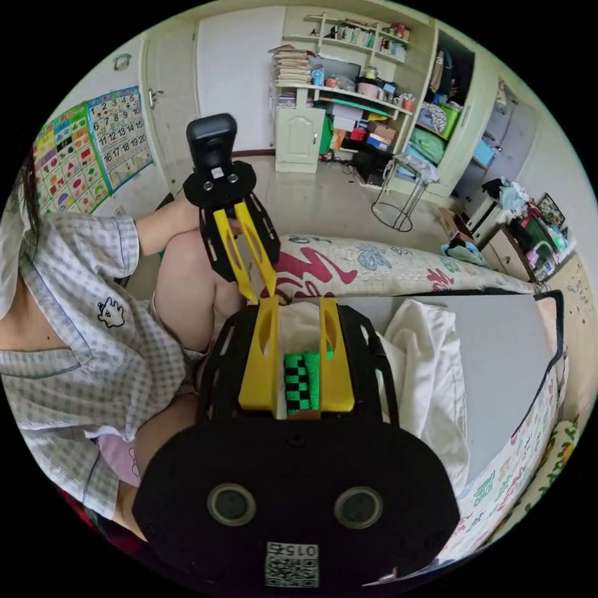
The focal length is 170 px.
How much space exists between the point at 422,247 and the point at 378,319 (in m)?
1.331

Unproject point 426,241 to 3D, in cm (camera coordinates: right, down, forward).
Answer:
(109.7, -51.4, 121.6)

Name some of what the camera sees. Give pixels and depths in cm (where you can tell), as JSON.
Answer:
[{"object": "white cloth", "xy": [430, 367], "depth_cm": 21.3}, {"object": "wire stool", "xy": [399, 199]}, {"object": "board", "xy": [504, 349]}, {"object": "checkered cloth", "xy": [301, 389]}]

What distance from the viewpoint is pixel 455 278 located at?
35.3 centimetres

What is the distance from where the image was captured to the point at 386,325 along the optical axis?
0.274 meters

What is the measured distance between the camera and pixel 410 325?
0.260 m

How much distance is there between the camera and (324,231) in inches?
44.59

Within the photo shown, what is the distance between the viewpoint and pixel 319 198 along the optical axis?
1.304m

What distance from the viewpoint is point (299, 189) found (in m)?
1.344

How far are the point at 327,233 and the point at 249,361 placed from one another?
1.180 meters

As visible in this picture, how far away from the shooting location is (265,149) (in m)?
1.601

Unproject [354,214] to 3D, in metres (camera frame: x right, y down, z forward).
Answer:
(0.443, -0.690, 1.256)

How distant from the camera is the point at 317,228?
1141 mm

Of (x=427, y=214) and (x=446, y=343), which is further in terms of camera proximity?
(x=427, y=214)

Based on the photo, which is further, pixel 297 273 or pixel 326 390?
pixel 297 273

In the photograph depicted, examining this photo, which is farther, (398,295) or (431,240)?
(431,240)

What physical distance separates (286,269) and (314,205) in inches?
47.01

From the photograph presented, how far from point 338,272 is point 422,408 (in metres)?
0.268
